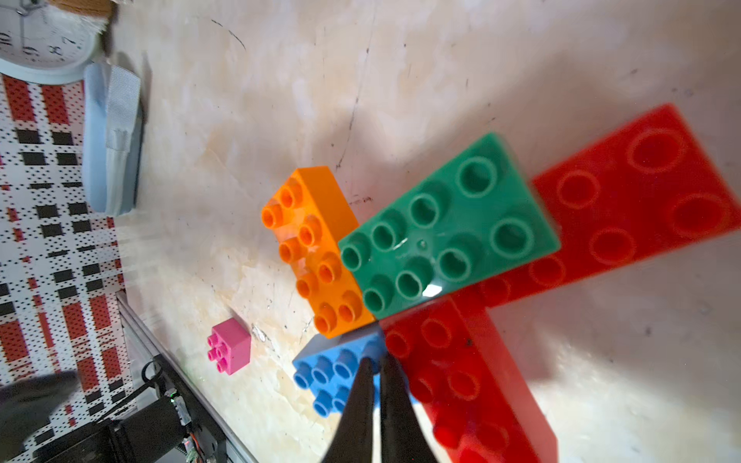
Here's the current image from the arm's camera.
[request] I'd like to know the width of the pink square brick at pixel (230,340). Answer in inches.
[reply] It's about 1.6 inches across.
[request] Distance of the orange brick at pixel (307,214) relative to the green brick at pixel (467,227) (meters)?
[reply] Close to 0.064 meters.
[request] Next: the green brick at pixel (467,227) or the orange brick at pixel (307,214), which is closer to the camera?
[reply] The green brick is closest.
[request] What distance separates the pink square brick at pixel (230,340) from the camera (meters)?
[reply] Looks like 0.229 meters.
